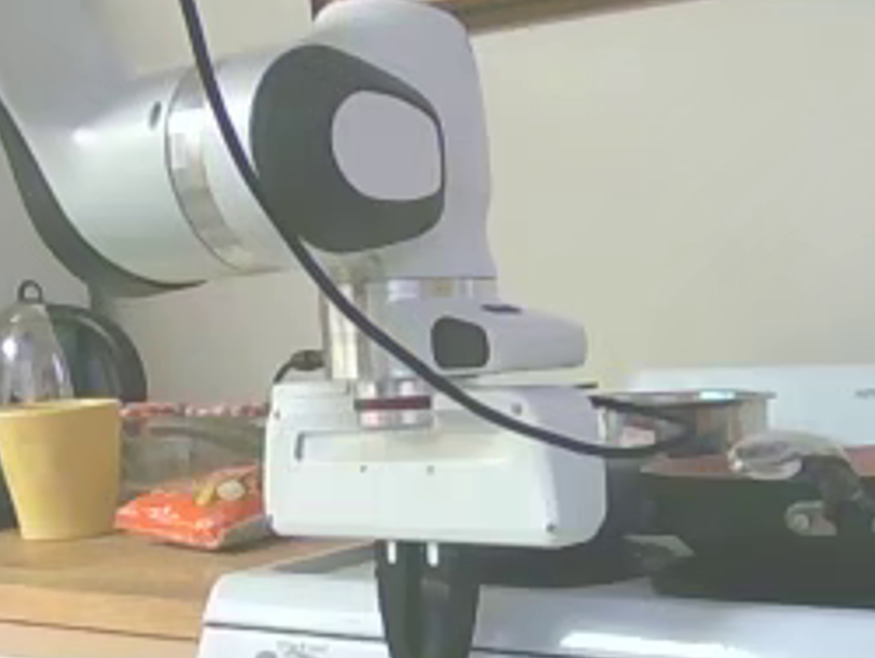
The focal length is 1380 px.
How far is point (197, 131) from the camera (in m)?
0.554
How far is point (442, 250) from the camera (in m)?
0.641
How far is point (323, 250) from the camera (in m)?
0.572
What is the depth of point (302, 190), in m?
0.550
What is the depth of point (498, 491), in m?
0.635
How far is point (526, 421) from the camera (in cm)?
61.4
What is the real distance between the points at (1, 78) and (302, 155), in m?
0.139
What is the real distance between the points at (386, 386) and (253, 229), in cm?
11.4
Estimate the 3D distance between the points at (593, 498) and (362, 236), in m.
0.156
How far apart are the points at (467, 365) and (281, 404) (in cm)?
14.2
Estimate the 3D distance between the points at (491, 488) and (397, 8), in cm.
22.2
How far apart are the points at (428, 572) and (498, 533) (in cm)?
5.6
